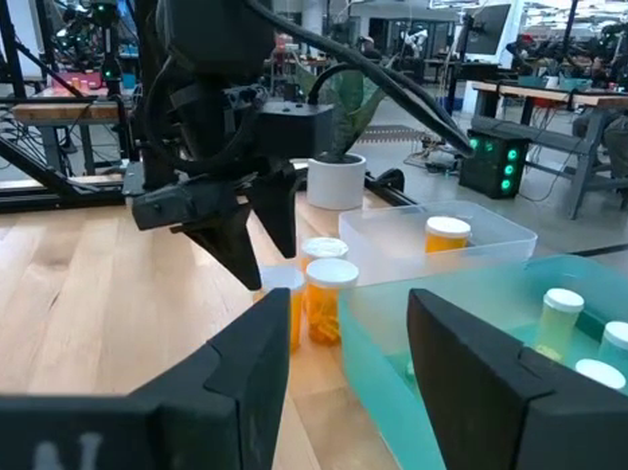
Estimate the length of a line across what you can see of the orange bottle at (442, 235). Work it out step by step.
True size ≈ 4.7 cm
Opposite edges: (425, 235), (469, 235)
Size in pixels = 469 - 425 = 44 px
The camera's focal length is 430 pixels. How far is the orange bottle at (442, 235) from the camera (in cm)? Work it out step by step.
Distance = focal length × true size / size in pixels = 430 × 4.7 / 44 = 45.9 cm
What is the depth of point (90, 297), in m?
0.463
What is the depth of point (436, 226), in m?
0.486
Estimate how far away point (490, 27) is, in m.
3.464
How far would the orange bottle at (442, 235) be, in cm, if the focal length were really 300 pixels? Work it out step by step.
Distance = focal length × true size / size in pixels = 300 × 4.7 / 44 = 32.0 cm
